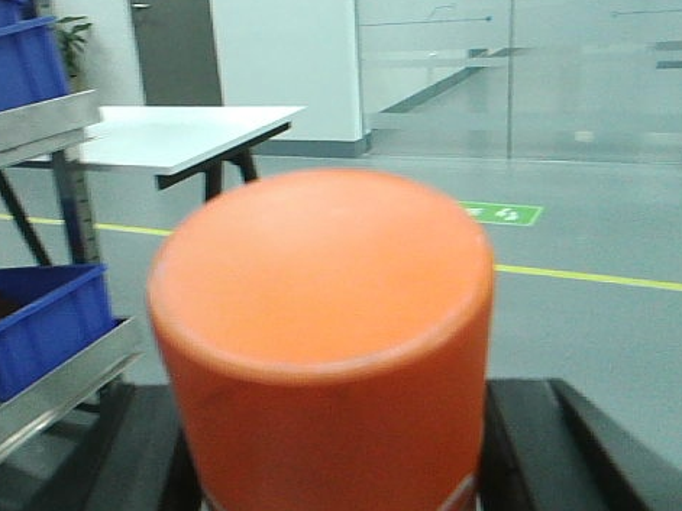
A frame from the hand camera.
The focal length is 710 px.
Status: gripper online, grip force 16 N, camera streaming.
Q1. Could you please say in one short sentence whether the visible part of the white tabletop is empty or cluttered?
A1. The visible part of the white tabletop is empty.

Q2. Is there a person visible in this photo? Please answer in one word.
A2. No

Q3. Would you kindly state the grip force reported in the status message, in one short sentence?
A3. The reported grip force is 16 N.

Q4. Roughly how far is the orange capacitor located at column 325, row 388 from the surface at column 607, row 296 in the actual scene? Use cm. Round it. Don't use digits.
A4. two hundred seventy-eight centimetres

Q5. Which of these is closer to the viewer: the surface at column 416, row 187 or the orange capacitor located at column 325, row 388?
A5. the orange capacitor located at column 325, row 388

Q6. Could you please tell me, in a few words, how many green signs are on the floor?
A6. One green sign.

